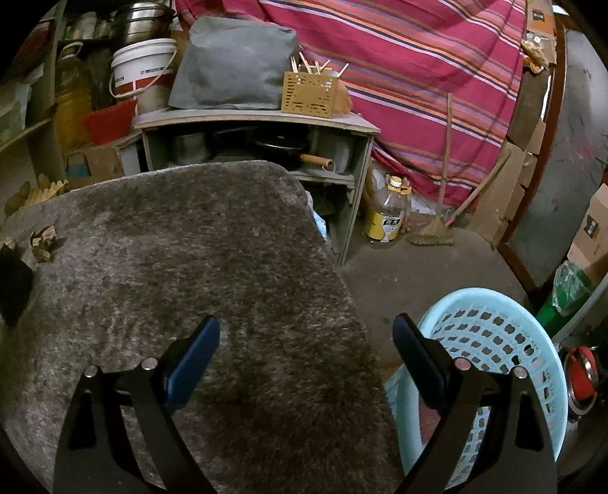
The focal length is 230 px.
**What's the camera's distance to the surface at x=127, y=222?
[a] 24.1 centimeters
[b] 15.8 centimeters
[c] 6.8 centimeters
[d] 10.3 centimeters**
a

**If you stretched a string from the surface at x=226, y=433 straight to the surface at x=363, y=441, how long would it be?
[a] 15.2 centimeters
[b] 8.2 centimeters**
b

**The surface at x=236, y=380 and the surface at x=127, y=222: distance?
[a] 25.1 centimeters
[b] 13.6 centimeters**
a

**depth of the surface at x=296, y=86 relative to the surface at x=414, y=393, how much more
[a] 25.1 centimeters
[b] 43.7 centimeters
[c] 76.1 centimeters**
b

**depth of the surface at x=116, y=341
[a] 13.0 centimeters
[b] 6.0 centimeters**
a

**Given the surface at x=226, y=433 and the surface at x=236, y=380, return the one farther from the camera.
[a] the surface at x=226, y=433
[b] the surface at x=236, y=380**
b

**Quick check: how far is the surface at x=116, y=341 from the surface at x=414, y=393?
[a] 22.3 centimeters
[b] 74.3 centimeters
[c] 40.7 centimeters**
a

